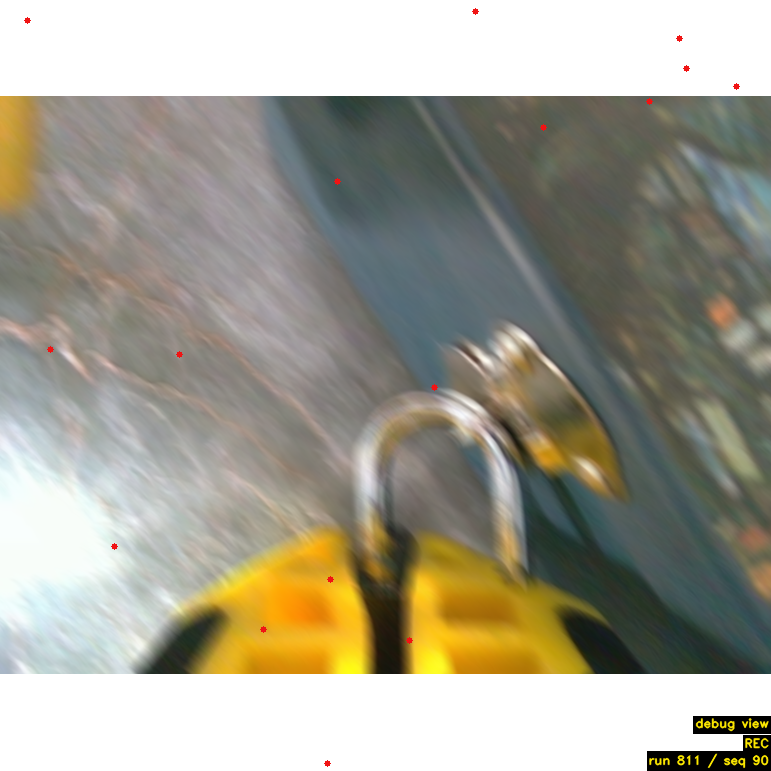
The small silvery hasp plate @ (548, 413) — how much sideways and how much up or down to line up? Right by 1.8cm, up by 4.5cm.
